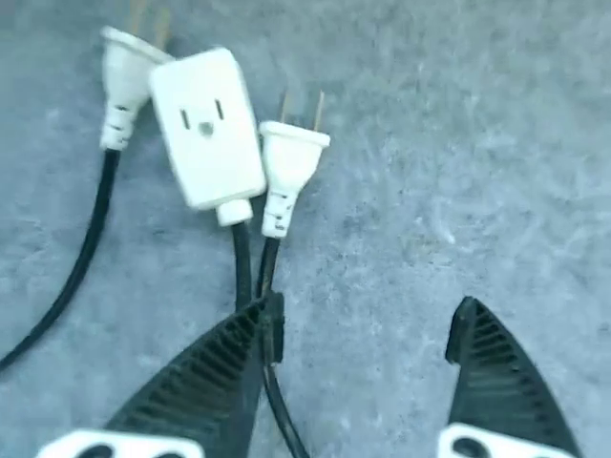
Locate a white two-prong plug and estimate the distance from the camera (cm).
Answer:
[291, 157], 14.8 cm

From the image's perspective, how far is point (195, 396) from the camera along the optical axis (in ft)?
0.287

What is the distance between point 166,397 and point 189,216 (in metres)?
0.091

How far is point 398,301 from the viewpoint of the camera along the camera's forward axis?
0.161 m

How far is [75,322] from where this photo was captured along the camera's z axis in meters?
0.172

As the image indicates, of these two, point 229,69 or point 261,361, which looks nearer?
point 261,361

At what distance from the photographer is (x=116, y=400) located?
0.172 m

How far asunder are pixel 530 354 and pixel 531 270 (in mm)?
31

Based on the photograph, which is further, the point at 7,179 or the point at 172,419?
the point at 7,179

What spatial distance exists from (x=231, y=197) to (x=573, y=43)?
134mm

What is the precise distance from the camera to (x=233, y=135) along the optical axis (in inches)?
5.70

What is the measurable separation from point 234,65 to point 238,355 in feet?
0.314

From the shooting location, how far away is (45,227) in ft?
0.563

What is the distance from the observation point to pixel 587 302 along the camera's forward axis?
6.12 inches

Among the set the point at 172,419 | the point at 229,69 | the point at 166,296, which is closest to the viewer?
the point at 172,419

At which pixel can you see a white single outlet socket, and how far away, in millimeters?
[205,129], 146 millimeters

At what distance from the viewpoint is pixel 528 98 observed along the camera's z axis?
0.511 feet

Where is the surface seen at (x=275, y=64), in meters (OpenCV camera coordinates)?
(-0.015, -0.062, 0.162)

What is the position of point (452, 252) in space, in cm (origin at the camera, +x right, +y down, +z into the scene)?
(5.0, 0.8, 15.9)
